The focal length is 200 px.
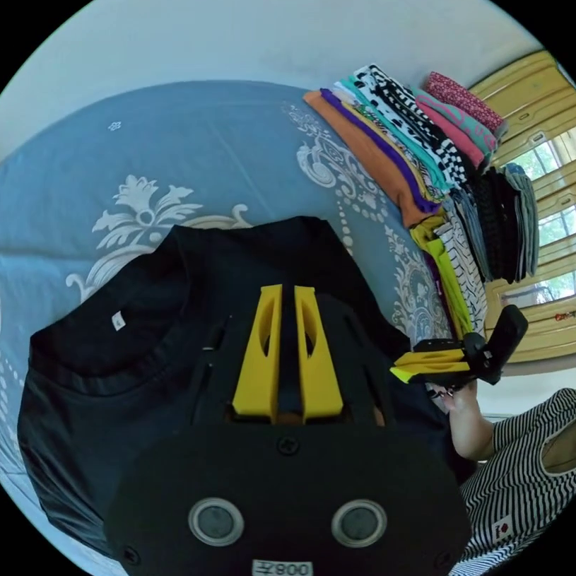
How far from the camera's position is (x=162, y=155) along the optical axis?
302 millimetres

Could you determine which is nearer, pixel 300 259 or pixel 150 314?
pixel 150 314

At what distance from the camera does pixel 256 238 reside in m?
0.340

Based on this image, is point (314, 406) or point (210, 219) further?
point (210, 219)

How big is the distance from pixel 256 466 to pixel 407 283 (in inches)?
23.74

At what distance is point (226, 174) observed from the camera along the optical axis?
353 mm

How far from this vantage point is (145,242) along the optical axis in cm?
26.7

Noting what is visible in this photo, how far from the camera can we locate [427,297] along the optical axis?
0.567 metres

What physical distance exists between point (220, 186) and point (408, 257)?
0.562 metres

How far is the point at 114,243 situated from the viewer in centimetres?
24.7

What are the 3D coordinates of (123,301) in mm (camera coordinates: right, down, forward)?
(-247, 18, 237)

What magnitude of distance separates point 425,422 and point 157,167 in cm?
92.9

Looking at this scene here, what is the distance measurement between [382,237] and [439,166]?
28.4cm

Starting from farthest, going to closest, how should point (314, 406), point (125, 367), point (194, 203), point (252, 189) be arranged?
point (252, 189), point (194, 203), point (125, 367), point (314, 406)

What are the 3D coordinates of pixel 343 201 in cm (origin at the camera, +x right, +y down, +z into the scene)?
(14.3, -22.5, 47.9)

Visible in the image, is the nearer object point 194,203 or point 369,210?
point 194,203

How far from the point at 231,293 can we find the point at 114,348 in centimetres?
20.6

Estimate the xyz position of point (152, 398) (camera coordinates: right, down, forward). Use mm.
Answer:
(-204, 163, 228)

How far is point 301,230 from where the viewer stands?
1.261ft

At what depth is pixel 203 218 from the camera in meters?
0.317

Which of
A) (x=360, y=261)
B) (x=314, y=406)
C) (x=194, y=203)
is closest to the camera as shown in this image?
(x=314, y=406)

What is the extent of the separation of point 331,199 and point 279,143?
0.658 feet

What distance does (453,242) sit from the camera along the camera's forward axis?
580 mm
